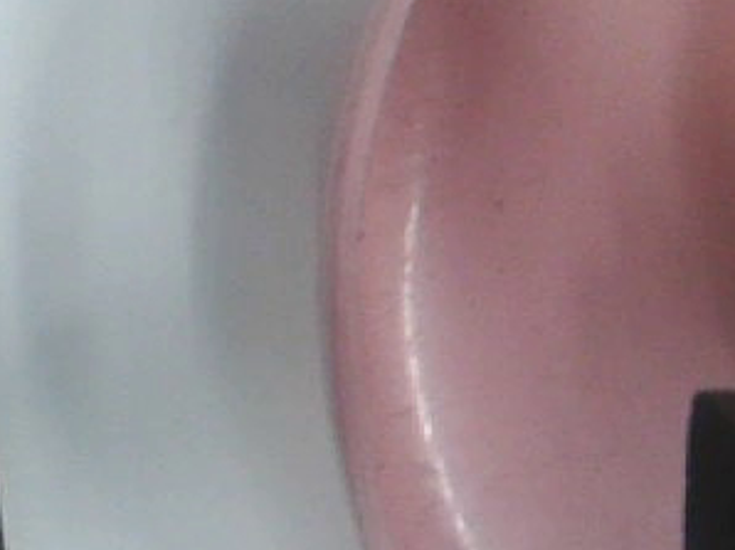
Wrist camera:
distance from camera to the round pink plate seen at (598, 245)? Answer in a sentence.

The distance between the camera and the round pink plate seen at (598, 245) comes out to 19.6 cm.

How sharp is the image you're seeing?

It is soft and grainy, with much of the view out of focus.

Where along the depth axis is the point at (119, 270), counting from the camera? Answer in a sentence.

Looking through the camera, the point at (119, 270) is about 17.7 cm away.

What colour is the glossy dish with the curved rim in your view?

Pink

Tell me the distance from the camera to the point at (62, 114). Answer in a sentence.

The point at (62, 114) has a depth from the camera of 17.2 cm.

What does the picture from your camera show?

It shows a blurry close-up of the curved rim of a glossy pink dish on the right, next to a pale whitish-grey surface on the left, with a dark shape at the lower right edge.

